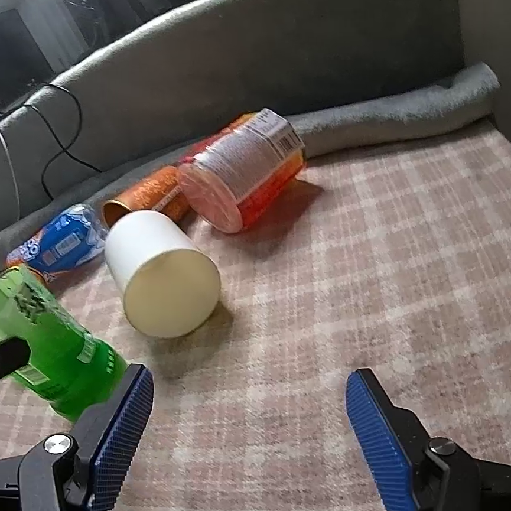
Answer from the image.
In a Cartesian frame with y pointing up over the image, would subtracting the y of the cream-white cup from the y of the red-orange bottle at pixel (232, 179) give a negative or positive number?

Positive

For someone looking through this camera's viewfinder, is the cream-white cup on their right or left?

Left

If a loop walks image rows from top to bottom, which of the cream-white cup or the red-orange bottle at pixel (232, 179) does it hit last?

The cream-white cup

